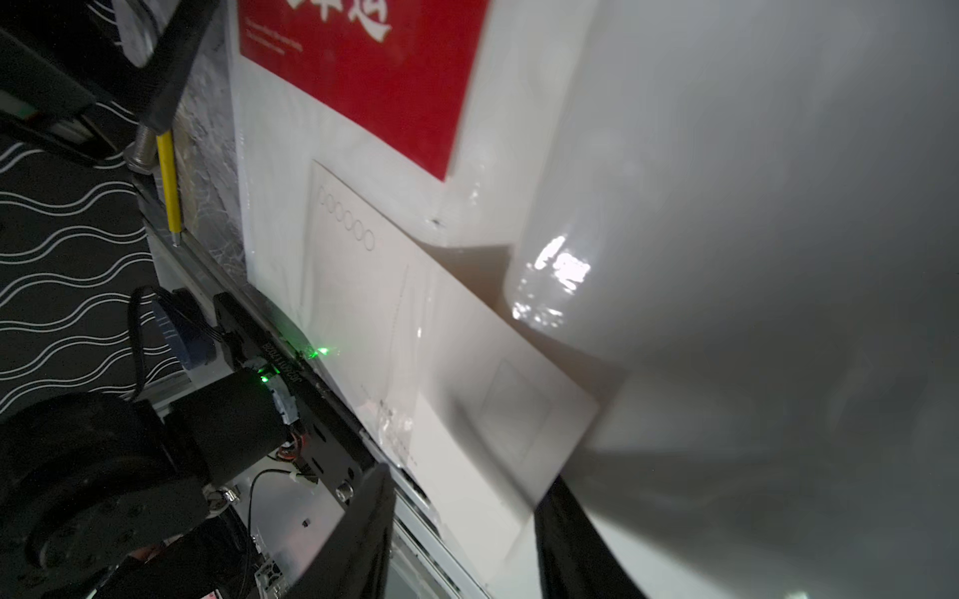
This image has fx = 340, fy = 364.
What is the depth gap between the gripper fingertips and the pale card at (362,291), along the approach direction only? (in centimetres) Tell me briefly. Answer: The pale card at (362,291): 6.2 centimetres.
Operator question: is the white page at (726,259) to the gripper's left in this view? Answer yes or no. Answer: No
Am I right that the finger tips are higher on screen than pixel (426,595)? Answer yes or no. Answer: Yes.
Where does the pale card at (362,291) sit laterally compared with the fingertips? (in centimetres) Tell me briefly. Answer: 4.4 centimetres left or so.
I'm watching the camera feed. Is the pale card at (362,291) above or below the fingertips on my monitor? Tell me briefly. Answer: The pale card at (362,291) appears above the fingertips in the image.
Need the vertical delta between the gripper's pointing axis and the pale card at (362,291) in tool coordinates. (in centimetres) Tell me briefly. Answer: Roughly 2.6 centimetres up.
